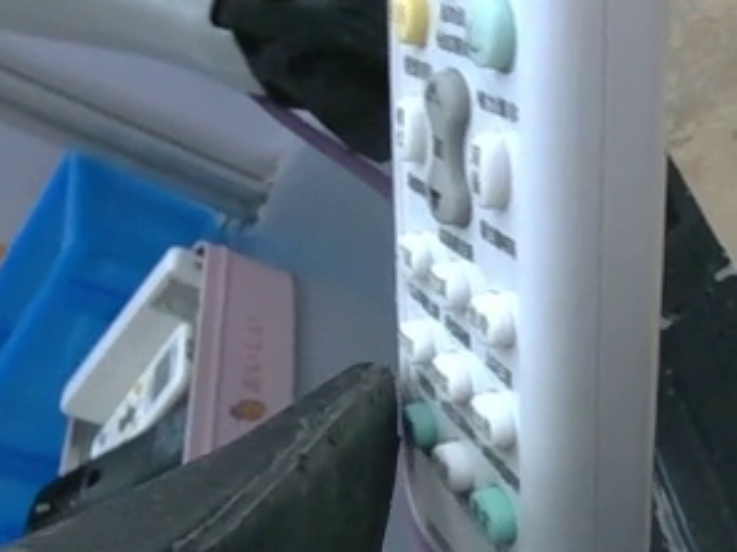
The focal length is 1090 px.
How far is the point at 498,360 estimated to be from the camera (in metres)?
0.12

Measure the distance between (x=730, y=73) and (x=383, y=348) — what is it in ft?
0.78

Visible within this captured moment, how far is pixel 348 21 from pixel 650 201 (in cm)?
29.5

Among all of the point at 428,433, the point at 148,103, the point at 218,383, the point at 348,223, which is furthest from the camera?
the point at 148,103

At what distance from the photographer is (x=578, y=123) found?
99 millimetres

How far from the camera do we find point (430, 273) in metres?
0.13

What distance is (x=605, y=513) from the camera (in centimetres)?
11.1

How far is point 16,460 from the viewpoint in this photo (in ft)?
2.49

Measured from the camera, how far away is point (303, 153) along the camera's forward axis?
0.76m

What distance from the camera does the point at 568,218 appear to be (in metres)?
0.10

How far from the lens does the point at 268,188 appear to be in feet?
2.60

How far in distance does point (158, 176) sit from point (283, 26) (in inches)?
16.12

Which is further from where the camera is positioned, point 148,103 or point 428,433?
point 148,103

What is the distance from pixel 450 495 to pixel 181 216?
2.088 feet

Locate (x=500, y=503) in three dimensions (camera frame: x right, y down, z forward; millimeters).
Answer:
(14, 24, 118)

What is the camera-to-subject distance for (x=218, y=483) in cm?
10.2

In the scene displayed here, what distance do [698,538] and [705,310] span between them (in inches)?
3.00

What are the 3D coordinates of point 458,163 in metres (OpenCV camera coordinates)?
(0.010, -0.012, 0.119)

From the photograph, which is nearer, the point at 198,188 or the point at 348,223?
the point at 348,223

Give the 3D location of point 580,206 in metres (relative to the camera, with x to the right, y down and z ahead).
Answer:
(0.020, -0.007, 0.101)

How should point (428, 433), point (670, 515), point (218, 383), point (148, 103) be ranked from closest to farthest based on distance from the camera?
1. point (428, 433)
2. point (670, 515)
3. point (218, 383)
4. point (148, 103)

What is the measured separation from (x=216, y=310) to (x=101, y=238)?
10.9cm

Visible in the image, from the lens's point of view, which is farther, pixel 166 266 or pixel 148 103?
pixel 148 103
